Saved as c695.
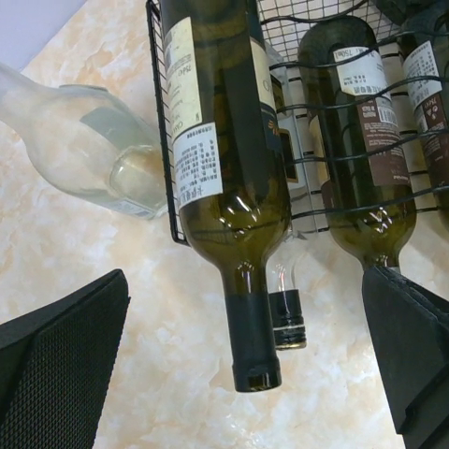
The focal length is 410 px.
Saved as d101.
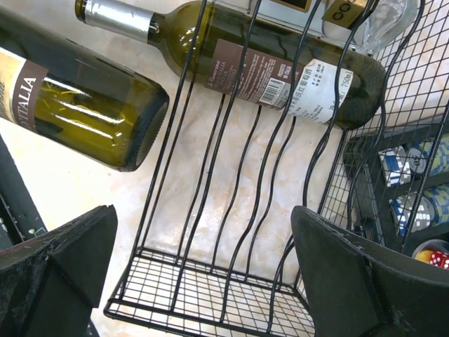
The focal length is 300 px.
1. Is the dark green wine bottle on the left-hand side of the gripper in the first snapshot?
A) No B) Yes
B
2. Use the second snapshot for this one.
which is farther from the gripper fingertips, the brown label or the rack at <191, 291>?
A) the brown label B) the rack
B
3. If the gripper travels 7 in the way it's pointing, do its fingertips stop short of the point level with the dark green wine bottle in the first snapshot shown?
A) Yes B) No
B
